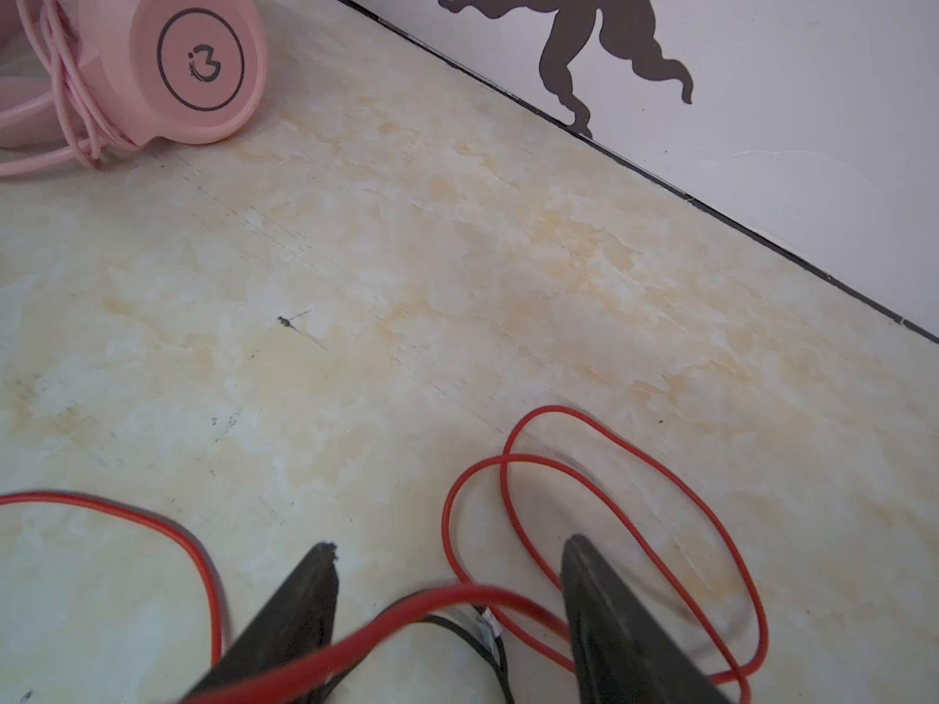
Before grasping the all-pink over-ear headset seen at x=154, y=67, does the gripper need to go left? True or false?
True.

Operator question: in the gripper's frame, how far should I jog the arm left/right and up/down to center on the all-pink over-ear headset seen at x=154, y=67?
Left: 0.159 meters, then up: 0.112 meters.

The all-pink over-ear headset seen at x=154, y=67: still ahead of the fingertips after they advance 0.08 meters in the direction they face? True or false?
True.

